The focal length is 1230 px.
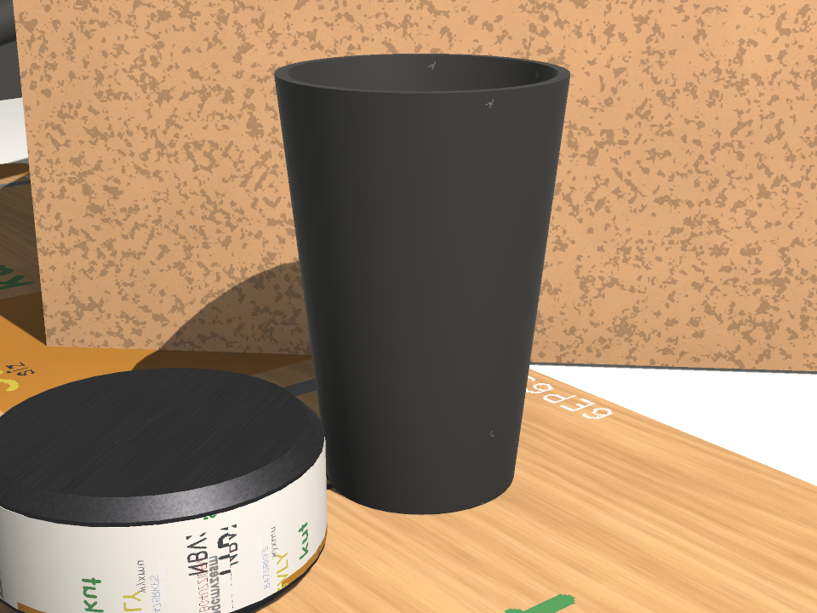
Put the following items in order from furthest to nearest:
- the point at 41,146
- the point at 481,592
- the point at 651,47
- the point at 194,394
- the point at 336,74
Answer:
the point at 41,146 → the point at 651,47 → the point at 336,74 → the point at 194,394 → the point at 481,592

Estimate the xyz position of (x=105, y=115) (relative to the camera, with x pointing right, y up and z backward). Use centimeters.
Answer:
(-10.5, 6.6, -42.6)

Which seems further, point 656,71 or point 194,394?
point 656,71

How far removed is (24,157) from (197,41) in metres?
0.417

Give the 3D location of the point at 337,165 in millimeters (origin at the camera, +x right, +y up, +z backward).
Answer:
(-17, 34, -298)

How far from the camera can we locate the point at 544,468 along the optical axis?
0.358 meters

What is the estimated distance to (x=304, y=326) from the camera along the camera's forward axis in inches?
17.46

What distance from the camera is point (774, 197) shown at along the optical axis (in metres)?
0.413

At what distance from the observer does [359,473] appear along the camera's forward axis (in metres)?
0.332

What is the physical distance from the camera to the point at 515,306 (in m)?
0.317

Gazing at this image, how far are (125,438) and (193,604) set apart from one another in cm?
4.5

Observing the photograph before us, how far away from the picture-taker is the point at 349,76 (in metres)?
0.349

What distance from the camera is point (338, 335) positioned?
1.045 feet

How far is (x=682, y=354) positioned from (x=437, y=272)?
0.161 meters

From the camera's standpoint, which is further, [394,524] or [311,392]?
[311,392]

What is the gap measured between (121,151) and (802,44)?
23.1cm

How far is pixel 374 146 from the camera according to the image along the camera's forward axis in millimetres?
291

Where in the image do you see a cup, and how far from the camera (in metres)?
(421, 262), 0.301 metres
